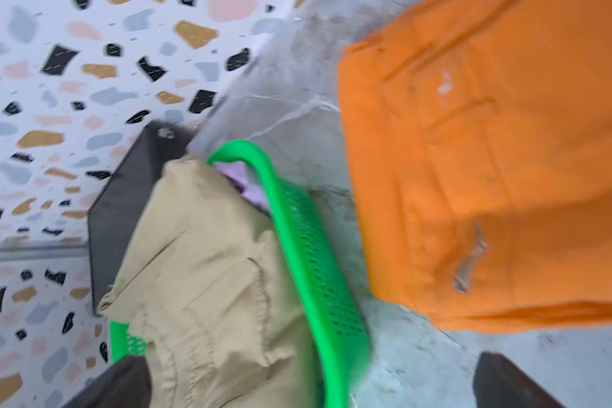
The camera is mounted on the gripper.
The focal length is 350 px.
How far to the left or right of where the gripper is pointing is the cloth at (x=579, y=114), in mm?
Right by 157 mm

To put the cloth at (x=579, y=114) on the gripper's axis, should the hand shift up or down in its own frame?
Up

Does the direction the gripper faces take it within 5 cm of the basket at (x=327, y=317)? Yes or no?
No

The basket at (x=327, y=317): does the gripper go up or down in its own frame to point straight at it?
Down

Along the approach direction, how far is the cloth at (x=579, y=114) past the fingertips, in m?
0.139 m

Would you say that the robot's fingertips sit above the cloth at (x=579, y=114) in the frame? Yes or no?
No

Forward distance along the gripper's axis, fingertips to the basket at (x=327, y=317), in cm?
11.8 cm

